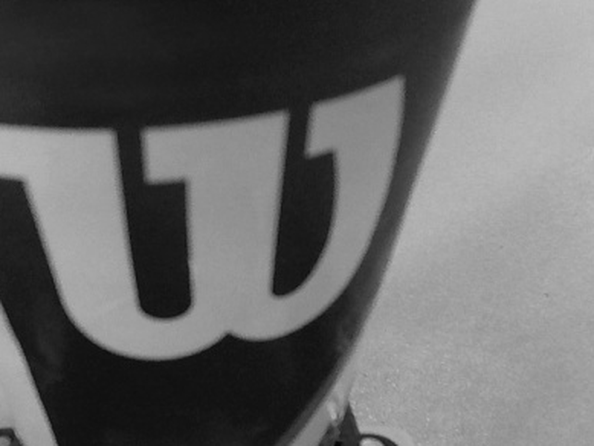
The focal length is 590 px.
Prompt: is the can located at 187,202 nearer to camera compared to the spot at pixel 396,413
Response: Yes.

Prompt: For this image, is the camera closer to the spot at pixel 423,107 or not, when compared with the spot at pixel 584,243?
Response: Yes.

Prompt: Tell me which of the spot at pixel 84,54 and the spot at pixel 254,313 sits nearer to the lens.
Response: spot at pixel 84,54

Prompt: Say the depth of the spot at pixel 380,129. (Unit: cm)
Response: 7.6

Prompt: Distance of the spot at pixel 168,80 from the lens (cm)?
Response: 6.1

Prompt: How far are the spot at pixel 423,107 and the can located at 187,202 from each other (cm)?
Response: 7.0

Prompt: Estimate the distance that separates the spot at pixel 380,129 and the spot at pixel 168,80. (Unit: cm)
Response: 2.9

